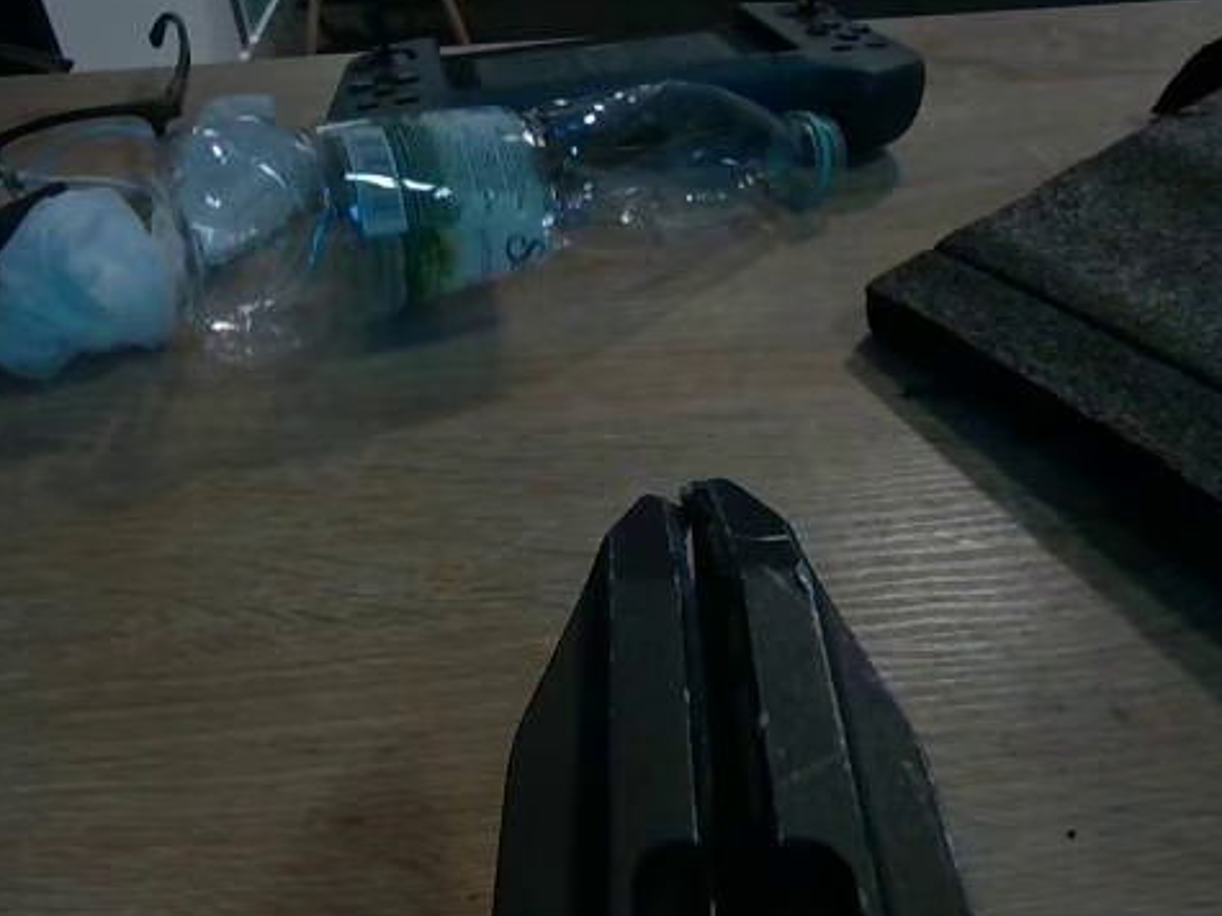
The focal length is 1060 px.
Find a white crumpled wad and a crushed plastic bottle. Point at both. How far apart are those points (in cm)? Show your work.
White crumpled wad: pixel (65, 281), depth ~ 27.6 cm
Crushed plastic bottle: pixel (479, 201), depth ~ 28.0 cm
Difference across the image ~ 11.1 cm
Depth difference = 28.0 - 27.6 = 0.4 cm
Total distance = sqrt(difference across the image**2 + depth difference**2) = sqrt(11.1**2 + 0.4**2) = 11.1 cm
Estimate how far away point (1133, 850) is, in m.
0.176
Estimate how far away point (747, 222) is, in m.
0.346
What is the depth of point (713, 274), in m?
0.323
